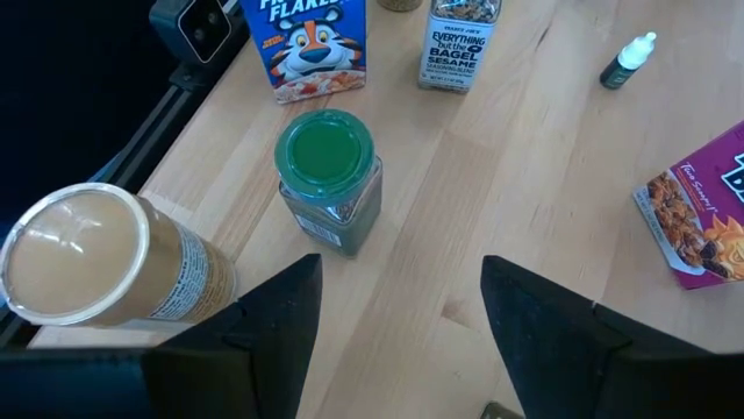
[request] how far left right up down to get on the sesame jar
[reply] Right 4.7 centimeters; up 7.1 centimeters.
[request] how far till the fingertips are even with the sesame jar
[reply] About 17.8 centimeters.
